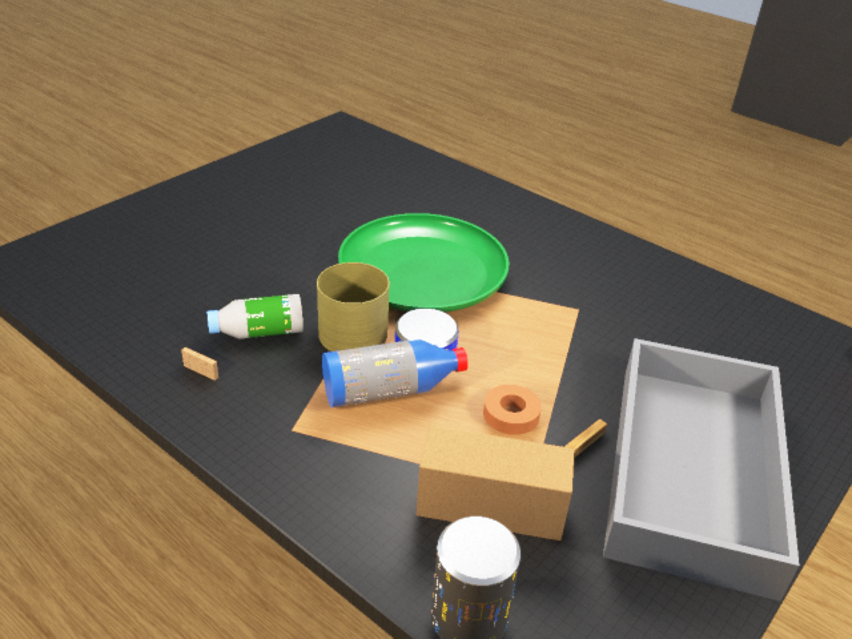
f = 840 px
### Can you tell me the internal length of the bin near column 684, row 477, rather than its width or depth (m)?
approximately 0.292m

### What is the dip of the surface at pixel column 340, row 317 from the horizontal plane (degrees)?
approximately 90°

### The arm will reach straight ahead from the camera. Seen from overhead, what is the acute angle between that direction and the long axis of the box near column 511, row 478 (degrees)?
approximately 82°

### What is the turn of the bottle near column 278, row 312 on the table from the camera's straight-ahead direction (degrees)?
approximately 74°

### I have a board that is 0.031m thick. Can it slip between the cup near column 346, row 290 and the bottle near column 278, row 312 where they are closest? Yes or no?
no

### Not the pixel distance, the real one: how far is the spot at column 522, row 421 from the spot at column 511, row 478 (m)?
approximately 0.158m

